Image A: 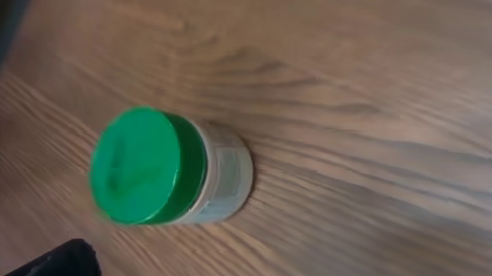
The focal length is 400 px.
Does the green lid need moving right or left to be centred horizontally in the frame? right
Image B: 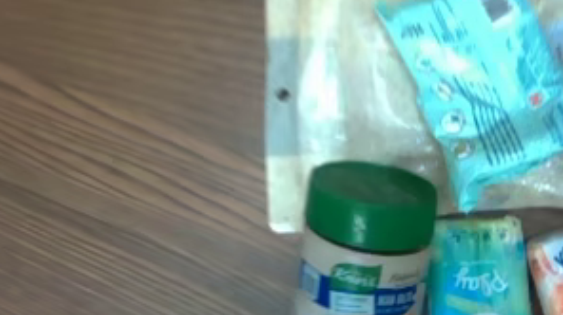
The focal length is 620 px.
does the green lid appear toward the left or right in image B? right
